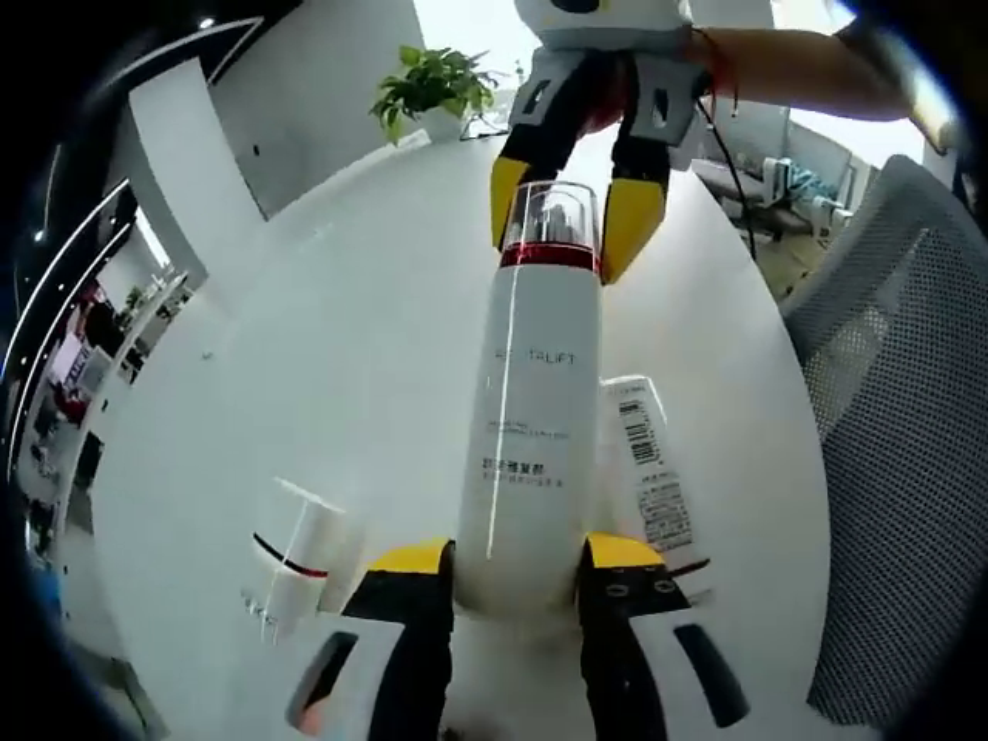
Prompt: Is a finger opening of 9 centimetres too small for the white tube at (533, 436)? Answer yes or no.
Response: no

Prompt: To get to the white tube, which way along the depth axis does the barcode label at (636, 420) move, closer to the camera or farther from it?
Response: closer

